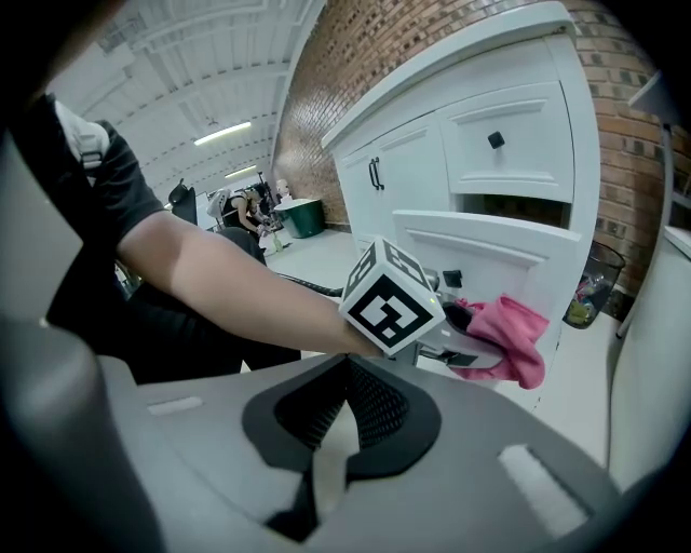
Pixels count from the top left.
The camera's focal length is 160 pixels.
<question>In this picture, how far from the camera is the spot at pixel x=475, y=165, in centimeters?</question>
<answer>27.6 cm.</answer>
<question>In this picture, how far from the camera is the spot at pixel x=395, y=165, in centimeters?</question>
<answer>48.3 cm.</answer>
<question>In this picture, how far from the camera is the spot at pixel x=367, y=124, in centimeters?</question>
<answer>47.9 cm.</answer>
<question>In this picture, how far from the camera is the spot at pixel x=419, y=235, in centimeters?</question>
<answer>27.5 cm.</answer>
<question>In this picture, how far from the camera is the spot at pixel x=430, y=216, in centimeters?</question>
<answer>23.5 cm.</answer>
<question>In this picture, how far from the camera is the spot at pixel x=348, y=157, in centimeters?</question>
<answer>67.9 cm.</answer>
